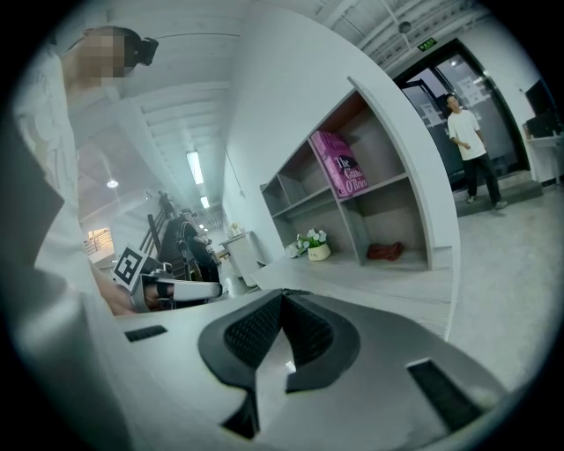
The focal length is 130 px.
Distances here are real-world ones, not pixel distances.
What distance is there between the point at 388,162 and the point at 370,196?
0.153 meters

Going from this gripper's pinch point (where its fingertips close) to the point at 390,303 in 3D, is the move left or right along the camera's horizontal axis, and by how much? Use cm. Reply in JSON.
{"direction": "right", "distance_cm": 27.2}

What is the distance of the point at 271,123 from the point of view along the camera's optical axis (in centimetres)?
82.1

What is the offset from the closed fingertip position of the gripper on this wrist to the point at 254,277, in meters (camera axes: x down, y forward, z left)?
(0.329, 0.759, 0.192)

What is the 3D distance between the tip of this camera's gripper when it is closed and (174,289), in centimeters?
18.2

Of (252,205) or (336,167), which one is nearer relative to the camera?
(336,167)

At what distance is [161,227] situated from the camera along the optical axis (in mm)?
3633

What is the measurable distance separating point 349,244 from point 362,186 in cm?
32.9

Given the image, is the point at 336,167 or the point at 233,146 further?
the point at 233,146

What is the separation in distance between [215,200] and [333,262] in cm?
388.5

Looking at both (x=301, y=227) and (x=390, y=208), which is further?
(x=301, y=227)

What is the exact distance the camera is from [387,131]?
25.0 centimetres

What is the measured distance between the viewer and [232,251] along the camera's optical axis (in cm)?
178.8

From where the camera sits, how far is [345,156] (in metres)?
0.446

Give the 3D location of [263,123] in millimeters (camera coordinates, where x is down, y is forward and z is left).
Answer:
(-772, 905, 158)

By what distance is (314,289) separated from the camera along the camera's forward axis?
468 mm

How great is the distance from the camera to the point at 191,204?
3746 mm

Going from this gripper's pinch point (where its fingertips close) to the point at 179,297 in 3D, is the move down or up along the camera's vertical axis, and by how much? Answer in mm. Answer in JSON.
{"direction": "down", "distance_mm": 66}

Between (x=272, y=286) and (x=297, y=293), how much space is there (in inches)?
22.97

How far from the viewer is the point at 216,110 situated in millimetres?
1498

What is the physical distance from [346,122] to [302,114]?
282mm

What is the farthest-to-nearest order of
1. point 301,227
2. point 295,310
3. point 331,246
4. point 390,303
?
1. point 301,227
2. point 331,246
3. point 390,303
4. point 295,310

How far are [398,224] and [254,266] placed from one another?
182.1 cm

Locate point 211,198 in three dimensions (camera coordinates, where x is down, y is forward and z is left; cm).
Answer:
(-67.9, 361.8, 209.4)

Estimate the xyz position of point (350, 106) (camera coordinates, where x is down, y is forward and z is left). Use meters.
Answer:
(-0.378, 0.325, -0.219)

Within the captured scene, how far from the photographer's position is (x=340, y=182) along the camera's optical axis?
0.403 meters

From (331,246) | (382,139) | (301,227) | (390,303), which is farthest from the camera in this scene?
(301,227)
